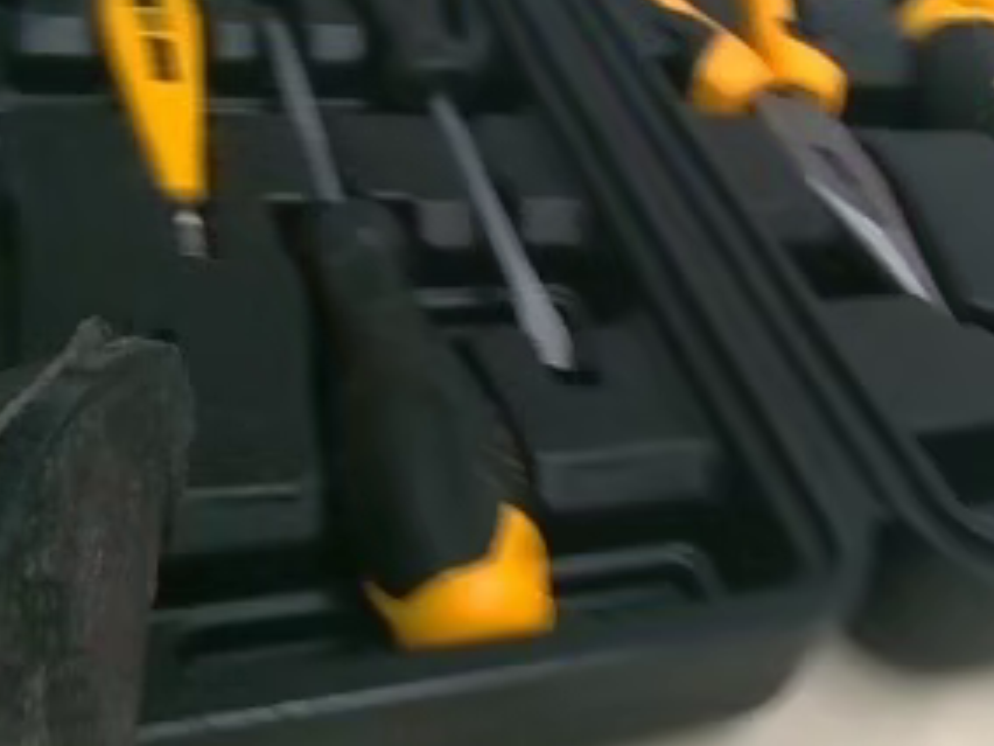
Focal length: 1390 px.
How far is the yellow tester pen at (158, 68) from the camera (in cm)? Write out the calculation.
Real size ≈ 1.6 cm
Edge pixels: (118, 77), (204, 59)
Size in the image = √((204 − 118)² + (77 − 59)²) = 88 px
Distance from the camera = focal length × real size ÷ size in the image = 1390 × 1.6 ÷ 88 = 25.3 cm
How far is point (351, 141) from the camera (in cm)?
25.0
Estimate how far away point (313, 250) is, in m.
0.223
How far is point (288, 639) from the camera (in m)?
0.179
